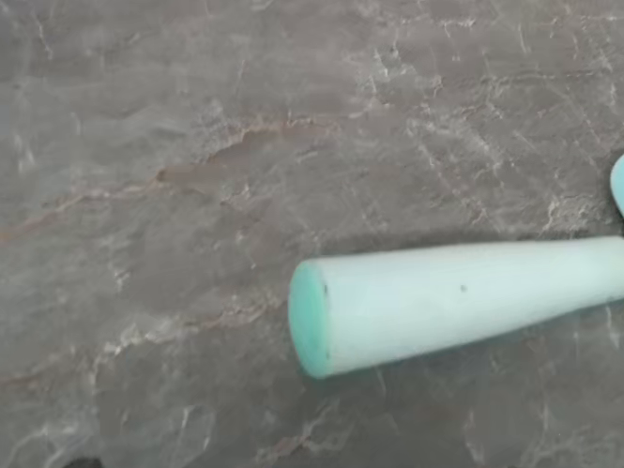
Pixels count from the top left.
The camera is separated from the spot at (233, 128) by 21.6 cm.
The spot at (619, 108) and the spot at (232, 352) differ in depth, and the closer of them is the spot at (232, 352).
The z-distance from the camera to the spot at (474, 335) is 16.7 cm.
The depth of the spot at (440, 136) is 22.1 cm.
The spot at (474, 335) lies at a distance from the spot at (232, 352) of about 6.5 cm.
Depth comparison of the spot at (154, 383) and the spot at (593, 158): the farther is the spot at (593, 158).
